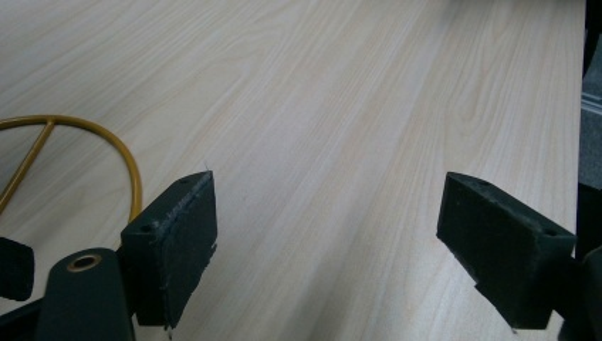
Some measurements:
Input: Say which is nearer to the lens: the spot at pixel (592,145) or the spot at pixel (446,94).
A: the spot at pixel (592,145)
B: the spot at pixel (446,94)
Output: B
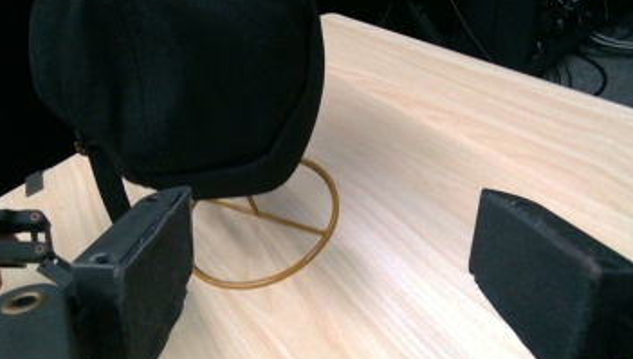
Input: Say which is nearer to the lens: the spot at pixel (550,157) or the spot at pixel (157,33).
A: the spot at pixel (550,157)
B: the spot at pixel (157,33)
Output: B
